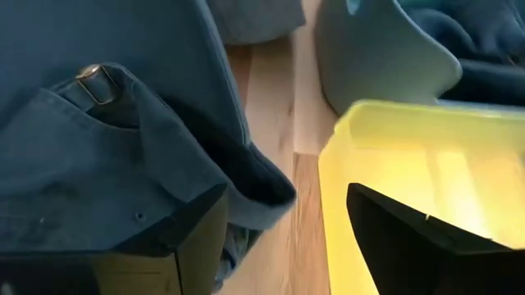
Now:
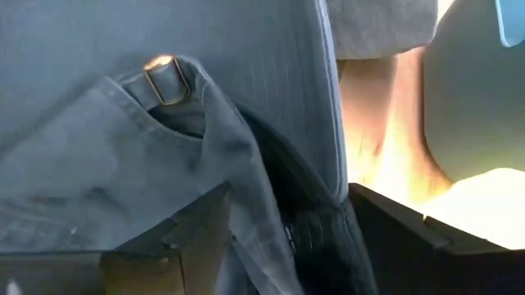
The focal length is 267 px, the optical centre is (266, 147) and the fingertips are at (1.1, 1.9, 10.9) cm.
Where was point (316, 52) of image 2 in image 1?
[209, 45]
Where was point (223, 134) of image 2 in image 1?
[155, 121]
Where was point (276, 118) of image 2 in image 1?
[189, 95]
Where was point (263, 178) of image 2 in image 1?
[193, 143]
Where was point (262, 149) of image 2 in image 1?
[187, 123]
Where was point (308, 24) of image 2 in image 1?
[200, 23]
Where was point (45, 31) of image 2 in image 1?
out of view
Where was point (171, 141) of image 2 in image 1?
[112, 134]
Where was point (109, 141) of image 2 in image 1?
[57, 142]
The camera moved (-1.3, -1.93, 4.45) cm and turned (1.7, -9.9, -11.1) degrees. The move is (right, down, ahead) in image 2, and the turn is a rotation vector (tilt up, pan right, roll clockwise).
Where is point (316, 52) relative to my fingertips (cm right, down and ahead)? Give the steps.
In image 1: (209, 45)
Lens distortion: small
Without the rotation = (209, 45) rotated by (-1.7, 9.9, 11.1) degrees = (275, 51)
Disparity in x = 275 − 316 = -41 px
Pixels from centre = 275 − 266 = 9 px
Depth = (focal length × move right − pixels from centre × move ahead) ÷ disparity = (267 × (-1.3) − 9 × 4.45) ÷ (-41) = (-347.1 − 40.05) ÷ (-41) = -387.15 ÷ (-41) = 9.4 cm
Right of the camera = (x − centre x) × depth ÷ focal length = (316 − 266) × 9.4 ÷ 267 = 1.8 cm
Down from the camera = (y − centre y) × depth ÷ focal length = (52 − 147) × 9.4 ÷ 267 = -3.3 cm
Offset = (right, down, depth) − fingertips = (1.8, -3.3, 9.4) − (1.1, 1.9, 10.9) = (0.7, -5.2, -1.5) cm
Is that point where the fingertips would close? no
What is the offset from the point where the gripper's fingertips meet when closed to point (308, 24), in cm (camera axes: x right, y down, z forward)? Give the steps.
In image 1: (200, 23)
Lens distortion: small
Without the rotation = (200, 23) rotated by (-1.7, 9.9, 11.1) degrees = (271, 29)
Disparity in x = 271 − 308 = -37 px
Pixels from centre = 271 − 266 = 5 px
Depth = (focal length × move right − pixels from centre × move ahead) ÷ disparity = (267 × (-1.3) − 5 × 4.45) ÷ (-37) = (-347.1 − 22.25) ÷ (-37) = -369.35 ÷ (-37) = 10.0 cm
Right of the camera = (x − centre x) × depth ÷ focal length = (308 − 266) × 10.0 ÷ 267 = 1.6 cm
Down from the camera = (y − centre y) × depth ÷ focal length = (24 − 147) × 10.0 ÷ 267 = -4.6 cm
Offset = (right, down, depth) − fingertips = (1.6, -4.6, 10.0) − (1.1, 1.9, 10.9) = (0.5, -6.5, -0.9) cm
Is that point where the fingertips would close? no
